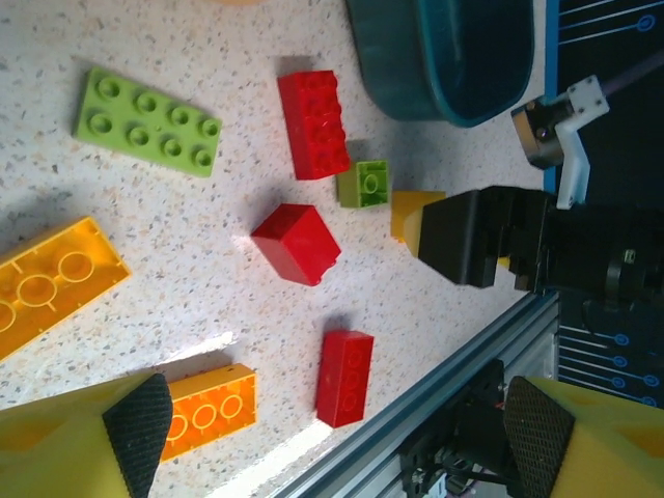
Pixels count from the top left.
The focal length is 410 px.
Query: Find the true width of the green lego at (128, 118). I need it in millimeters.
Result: Around 32 millimeters
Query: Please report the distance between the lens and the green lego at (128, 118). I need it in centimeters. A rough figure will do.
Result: Around 18 centimeters
